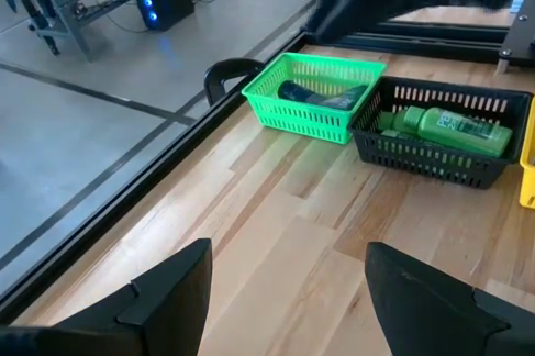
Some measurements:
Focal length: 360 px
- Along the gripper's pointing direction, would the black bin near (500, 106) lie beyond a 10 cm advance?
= yep
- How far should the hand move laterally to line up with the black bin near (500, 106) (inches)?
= right 9.7
